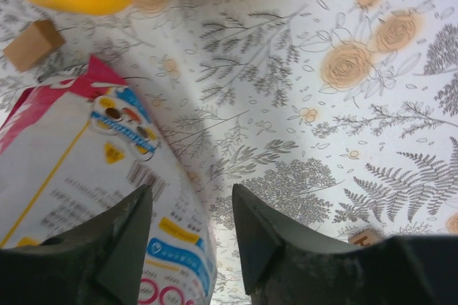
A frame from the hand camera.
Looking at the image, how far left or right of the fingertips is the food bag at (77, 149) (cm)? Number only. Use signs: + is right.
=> -7.4
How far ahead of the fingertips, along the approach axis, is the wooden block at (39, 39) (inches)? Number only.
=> 6.2
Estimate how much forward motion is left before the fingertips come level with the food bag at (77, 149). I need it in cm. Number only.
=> 3.4
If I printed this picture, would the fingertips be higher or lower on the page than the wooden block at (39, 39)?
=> lower
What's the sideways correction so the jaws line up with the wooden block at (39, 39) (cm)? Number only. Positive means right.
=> -13.8
